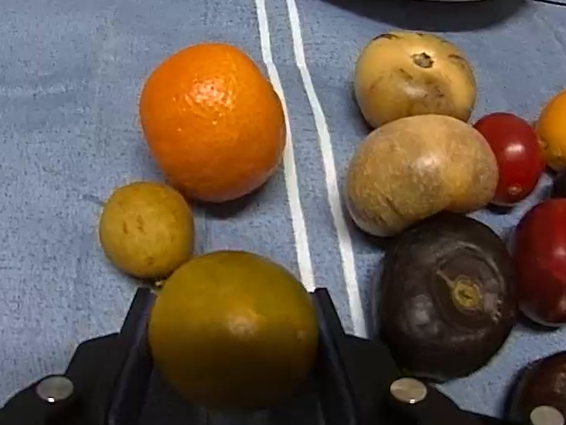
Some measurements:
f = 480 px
**Question:** Is the large bright orange at (210, 114) positioned on the right or on the left of the small tan round fruit at (404, 73), as seen in the image?
**Answer:** Left

**Question:** If the fingers spread to 2 centimeters, is the large bright orange at (210, 114) too wide for them?
**Answer:** Yes

**Question:** The small tan round fruit at (404, 73): which way does the dark red round fruit at (510, 136) have to move to get there, right or left?
**Answer:** Left

